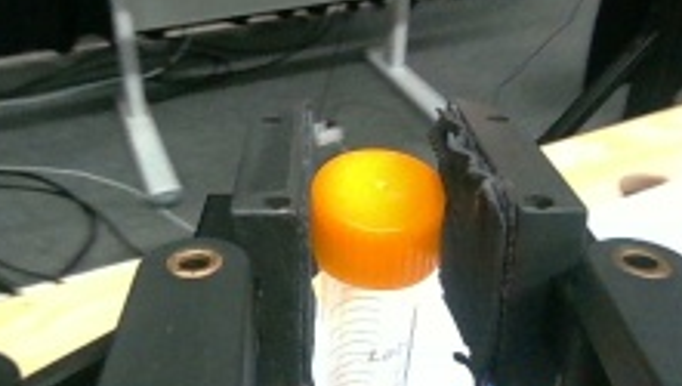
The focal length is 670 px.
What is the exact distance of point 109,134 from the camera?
1.643 m

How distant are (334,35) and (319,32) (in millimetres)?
58

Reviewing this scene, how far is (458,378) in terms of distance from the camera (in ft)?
1.123

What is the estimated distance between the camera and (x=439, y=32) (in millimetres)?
2177

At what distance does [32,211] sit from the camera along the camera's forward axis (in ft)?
4.583

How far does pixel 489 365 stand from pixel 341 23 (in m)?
2.181

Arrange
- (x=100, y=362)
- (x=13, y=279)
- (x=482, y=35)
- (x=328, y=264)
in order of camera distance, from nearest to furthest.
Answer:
(x=100, y=362) → (x=328, y=264) → (x=13, y=279) → (x=482, y=35)

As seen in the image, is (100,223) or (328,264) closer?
(328,264)

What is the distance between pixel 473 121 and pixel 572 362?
3.4 centimetres

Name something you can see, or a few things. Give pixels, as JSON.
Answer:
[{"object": "orange-capped clear tube", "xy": [374, 217]}]

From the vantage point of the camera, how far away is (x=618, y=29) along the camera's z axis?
149.4 cm

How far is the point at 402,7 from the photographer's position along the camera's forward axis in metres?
1.766

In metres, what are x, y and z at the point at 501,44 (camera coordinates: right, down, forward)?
(0.506, -0.471, 2.109)

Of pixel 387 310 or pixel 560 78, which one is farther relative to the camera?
pixel 560 78

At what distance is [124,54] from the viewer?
5.050 ft

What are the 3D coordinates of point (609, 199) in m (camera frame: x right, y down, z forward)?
(0.195, 0.004, 0.497)

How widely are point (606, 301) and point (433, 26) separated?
225.0 centimetres

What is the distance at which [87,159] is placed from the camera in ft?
5.106
